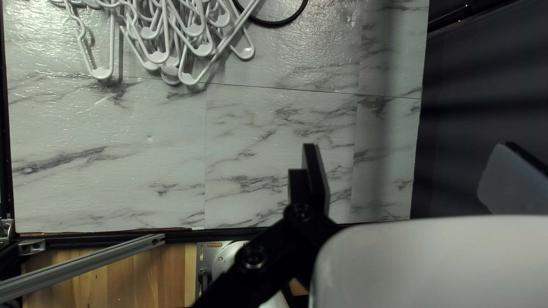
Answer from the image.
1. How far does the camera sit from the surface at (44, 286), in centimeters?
39.4
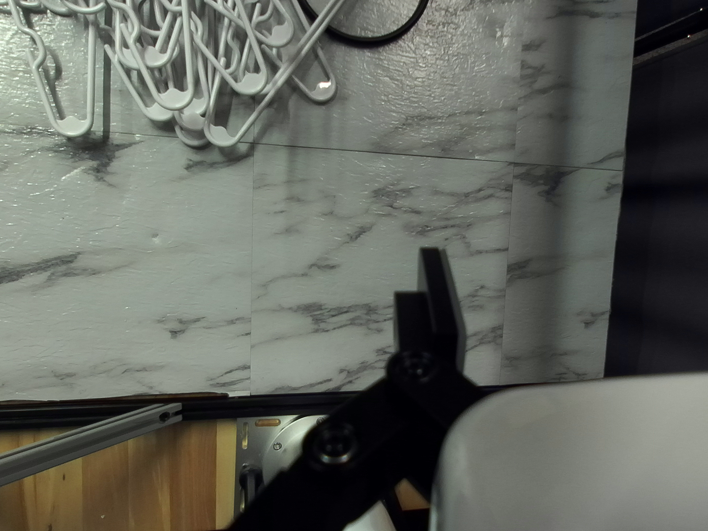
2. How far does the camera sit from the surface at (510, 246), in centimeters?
64.4
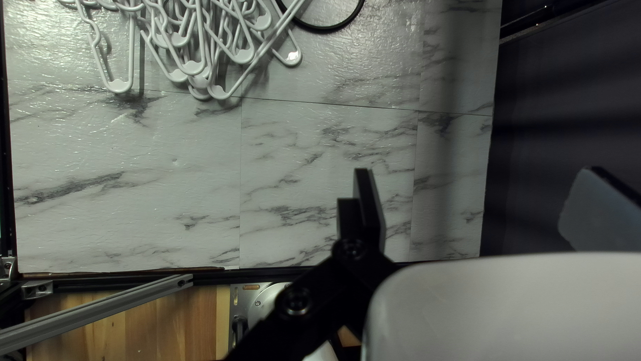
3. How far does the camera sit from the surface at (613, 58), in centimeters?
57.3
